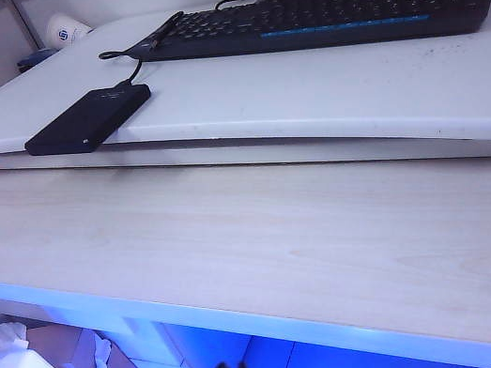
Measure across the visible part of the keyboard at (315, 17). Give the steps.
Real size: about 42.8 cm
Opposite edges: (151, 34), (490, 0)
Size in pixels = sqrt((490 - 151)^2 + (34 - 0)^2) = 341 px
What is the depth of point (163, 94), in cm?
47.2
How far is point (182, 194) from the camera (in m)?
0.417
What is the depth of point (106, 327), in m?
0.733
